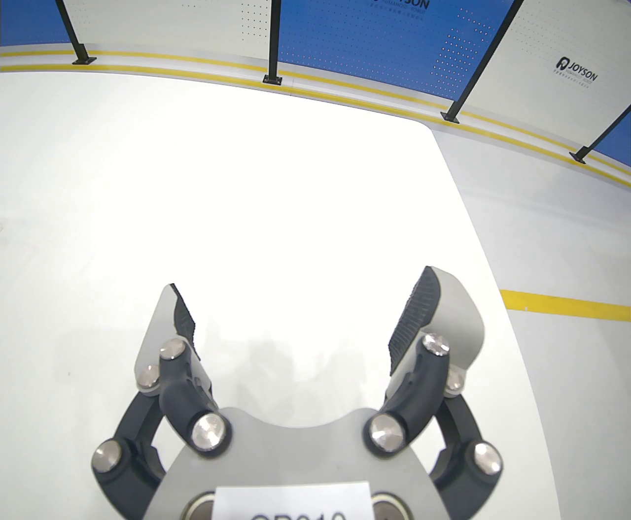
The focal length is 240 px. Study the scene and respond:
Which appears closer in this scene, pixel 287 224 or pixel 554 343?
pixel 287 224

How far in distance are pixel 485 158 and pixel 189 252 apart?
2.293m

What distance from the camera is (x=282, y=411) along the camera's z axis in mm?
164

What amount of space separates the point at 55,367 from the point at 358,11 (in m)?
2.004

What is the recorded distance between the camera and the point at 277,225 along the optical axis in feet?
0.843

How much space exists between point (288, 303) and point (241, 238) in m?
0.084

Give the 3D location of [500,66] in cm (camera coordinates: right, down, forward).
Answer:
(146.9, -142.6, 163.8)

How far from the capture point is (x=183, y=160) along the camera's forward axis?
11.67 inches

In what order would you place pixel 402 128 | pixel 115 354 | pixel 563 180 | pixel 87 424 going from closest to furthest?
pixel 87 424 < pixel 115 354 < pixel 402 128 < pixel 563 180

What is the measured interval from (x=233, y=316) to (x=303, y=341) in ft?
0.199

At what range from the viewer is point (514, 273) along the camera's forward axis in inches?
47.88

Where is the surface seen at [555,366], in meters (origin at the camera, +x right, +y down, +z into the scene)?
(1.120, 0.494, 0.983)

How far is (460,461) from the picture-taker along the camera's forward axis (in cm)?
6.1

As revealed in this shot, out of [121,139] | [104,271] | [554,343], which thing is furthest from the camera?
[554,343]

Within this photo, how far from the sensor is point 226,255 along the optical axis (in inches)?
9.01

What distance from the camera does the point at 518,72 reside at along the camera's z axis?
164.3cm

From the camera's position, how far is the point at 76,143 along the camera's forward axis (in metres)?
0.290

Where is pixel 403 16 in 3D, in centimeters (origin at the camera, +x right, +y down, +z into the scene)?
(60.7, -149.5, 137.5)

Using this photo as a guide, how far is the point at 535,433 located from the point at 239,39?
6.383ft

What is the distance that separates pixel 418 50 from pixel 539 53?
3.058ft

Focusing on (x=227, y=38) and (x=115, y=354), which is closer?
(x=115, y=354)

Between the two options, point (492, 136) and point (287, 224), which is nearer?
point (287, 224)

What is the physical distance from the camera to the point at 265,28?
1.325m
